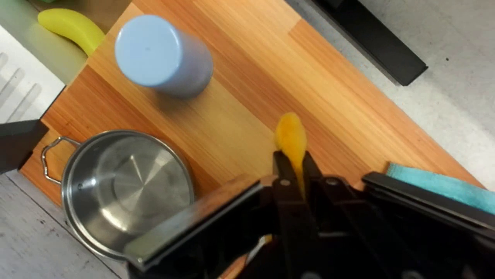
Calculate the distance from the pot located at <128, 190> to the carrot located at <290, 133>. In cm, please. 13.8 cm.
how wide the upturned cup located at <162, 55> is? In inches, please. 1.5 in.
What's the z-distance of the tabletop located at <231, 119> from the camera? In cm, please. 23.1 cm.
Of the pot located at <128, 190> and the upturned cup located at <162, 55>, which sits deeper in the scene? The pot.
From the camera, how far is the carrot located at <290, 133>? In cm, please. 17.7 cm.
